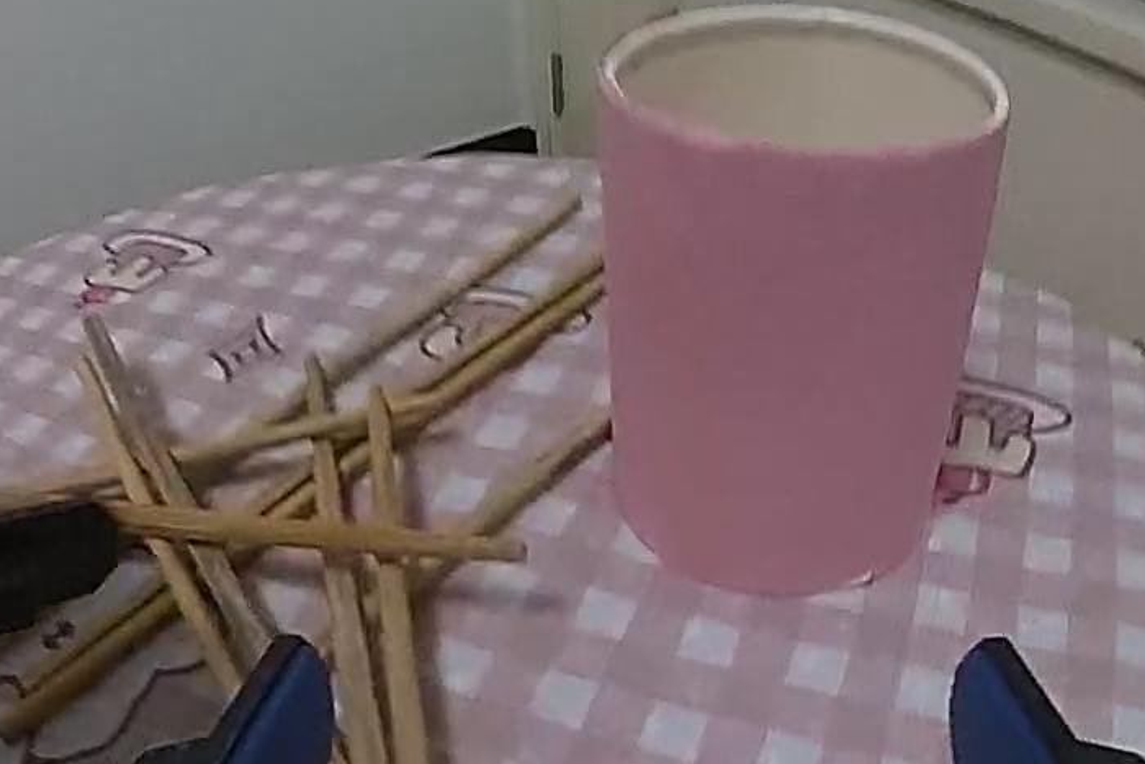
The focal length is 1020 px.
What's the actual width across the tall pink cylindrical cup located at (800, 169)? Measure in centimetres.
7.1 cm
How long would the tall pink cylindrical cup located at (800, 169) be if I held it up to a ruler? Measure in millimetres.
132 mm
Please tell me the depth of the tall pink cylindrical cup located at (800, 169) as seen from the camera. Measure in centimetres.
15.8 cm
